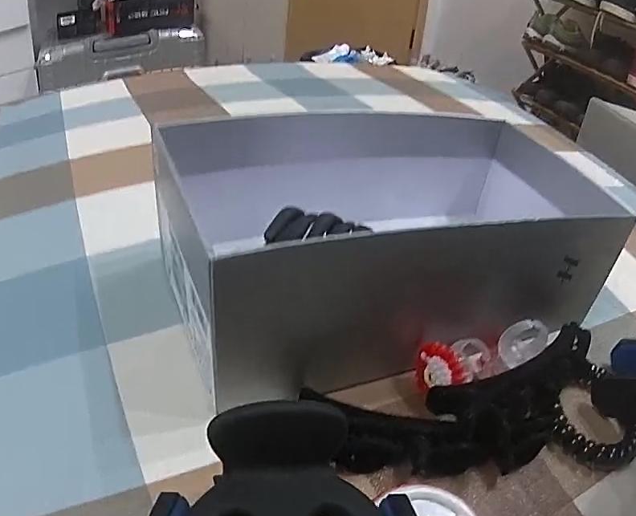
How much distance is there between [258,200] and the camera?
22.0 centimetres

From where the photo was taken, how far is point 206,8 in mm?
1401

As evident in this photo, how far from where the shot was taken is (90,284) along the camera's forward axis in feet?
0.65

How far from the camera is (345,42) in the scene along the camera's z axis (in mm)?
2204

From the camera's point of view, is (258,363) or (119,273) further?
(119,273)

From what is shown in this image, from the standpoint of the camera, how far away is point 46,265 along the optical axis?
0.21 meters

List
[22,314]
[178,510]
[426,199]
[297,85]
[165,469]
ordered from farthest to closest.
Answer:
[297,85] → [426,199] → [22,314] → [165,469] → [178,510]

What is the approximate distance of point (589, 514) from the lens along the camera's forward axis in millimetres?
134

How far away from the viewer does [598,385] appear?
0.17 m

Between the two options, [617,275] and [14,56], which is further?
[14,56]

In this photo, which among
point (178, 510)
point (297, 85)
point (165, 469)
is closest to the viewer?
point (178, 510)

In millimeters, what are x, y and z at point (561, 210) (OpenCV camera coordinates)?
(118, -29, 221)

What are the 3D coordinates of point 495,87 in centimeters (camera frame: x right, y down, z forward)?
(78.7, -80.2, 204.6)

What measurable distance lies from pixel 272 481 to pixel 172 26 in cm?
141.1

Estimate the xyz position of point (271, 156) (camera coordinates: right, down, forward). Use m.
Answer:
(-0.019, -0.044, 0.211)

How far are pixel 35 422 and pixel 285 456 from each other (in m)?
0.10

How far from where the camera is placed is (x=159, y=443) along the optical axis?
0.459 feet

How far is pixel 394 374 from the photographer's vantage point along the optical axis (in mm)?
173

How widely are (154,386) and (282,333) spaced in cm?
5.4

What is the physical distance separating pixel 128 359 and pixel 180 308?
0.03 metres

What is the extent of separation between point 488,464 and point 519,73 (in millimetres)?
2126

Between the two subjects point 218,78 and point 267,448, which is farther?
point 218,78

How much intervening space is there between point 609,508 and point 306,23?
2259 mm
